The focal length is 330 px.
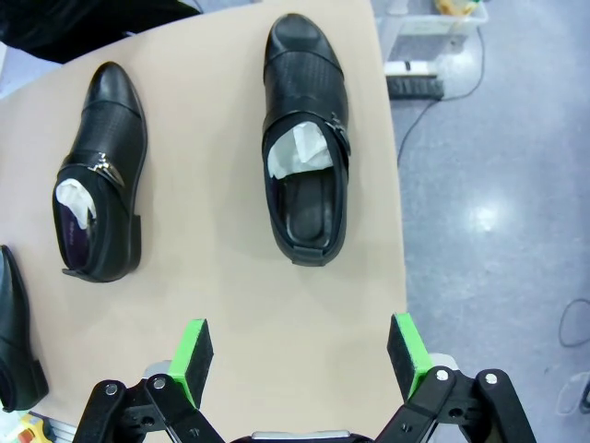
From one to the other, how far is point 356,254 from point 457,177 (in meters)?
1.03

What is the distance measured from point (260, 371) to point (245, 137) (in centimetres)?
27.4

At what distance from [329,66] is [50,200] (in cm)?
42.0

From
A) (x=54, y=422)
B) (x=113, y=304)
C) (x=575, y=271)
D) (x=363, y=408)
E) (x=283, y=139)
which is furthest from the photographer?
(x=575, y=271)

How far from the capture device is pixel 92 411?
7.1 centimetres

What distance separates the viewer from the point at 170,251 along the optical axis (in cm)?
38.1

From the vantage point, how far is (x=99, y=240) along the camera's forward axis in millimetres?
307

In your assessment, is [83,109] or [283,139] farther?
[83,109]

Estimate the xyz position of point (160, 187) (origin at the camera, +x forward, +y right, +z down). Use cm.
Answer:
(37.8, -16.0, -4.8)

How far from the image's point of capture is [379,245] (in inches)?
14.01

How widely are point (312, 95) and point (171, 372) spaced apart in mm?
260

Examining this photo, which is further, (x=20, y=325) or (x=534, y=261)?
(x=534, y=261)

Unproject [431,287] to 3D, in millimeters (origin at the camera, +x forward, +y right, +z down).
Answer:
(1218, 532, 230)

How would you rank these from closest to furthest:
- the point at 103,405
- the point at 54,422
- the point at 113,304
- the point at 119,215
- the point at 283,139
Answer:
the point at 103,405 → the point at 283,139 → the point at 119,215 → the point at 113,304 → the point at 54,422

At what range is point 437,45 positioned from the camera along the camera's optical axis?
3.849 feet

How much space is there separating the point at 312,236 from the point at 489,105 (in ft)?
4.15

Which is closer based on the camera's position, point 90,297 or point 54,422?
point 90,297

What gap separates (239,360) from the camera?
1.246ft

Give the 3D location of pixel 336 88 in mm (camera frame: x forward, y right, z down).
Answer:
(310, 41, -138)

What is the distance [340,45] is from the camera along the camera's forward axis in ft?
1.14

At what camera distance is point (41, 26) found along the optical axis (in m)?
0.42

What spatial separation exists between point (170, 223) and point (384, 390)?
0.33 metres

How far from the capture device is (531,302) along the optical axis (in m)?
1.17
